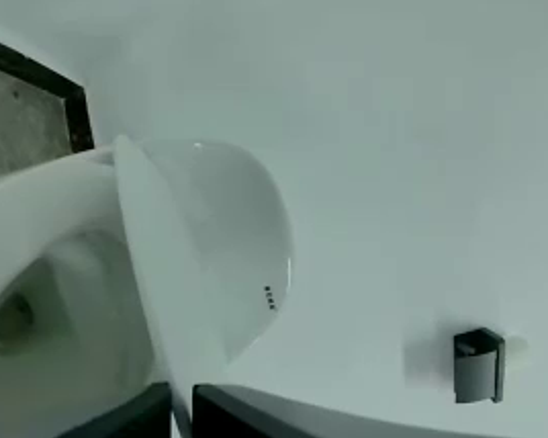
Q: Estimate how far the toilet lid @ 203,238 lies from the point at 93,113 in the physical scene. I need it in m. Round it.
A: I get 0.72 m.
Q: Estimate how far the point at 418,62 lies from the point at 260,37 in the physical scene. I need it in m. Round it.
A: I get 0.45 m.
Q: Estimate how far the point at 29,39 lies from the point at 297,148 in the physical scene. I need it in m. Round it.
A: I get 0.80 m.
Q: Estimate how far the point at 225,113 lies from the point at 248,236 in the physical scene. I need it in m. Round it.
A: I get 0.47 m.
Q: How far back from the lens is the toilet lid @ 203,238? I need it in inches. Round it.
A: Approximately 21 in.
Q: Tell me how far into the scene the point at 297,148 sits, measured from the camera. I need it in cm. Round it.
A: It's roughly 86 cm from the lens.
